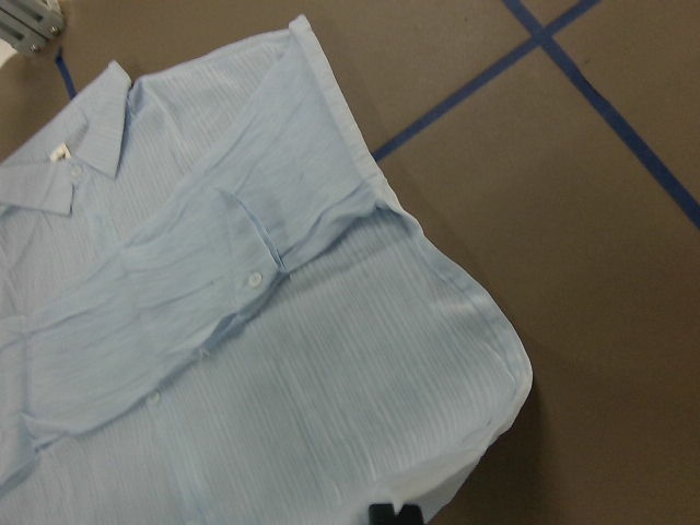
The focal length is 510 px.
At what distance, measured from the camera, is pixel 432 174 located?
0.375 m

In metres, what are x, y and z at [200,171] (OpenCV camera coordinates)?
(-0.134, -0.080, 0.450)

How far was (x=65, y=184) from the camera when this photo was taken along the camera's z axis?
0.532 metres

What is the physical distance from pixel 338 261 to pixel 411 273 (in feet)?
0.193

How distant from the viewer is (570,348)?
1.044 ft

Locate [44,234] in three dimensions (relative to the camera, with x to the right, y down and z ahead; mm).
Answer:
(-324, -28, 533)

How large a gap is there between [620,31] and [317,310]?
28.8cm

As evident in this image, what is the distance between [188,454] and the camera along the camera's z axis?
0.404 m

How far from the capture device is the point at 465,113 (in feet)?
1.229

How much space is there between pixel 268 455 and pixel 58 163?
0.391 meters

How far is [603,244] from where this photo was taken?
32.2 centimetres

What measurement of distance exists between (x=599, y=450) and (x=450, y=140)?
228 millimetres

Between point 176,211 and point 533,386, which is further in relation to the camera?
point 176,211

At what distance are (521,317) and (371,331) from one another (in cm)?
10.3

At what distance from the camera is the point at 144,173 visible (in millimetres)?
490

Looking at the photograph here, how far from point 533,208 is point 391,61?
0.548ft

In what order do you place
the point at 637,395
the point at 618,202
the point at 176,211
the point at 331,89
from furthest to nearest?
the point at 176,211 > the point at 331,89 > the point at 618,202 > the point at 637,395

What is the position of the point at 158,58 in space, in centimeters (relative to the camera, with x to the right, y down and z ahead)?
(-19.8, -20.7, 51.7)

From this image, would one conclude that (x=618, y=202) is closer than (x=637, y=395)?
No

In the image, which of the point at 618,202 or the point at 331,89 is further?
the point at 331,89

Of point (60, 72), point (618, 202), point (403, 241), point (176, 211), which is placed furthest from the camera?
point (60, 72)

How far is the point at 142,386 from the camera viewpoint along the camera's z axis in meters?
0.434

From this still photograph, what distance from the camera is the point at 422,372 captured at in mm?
342
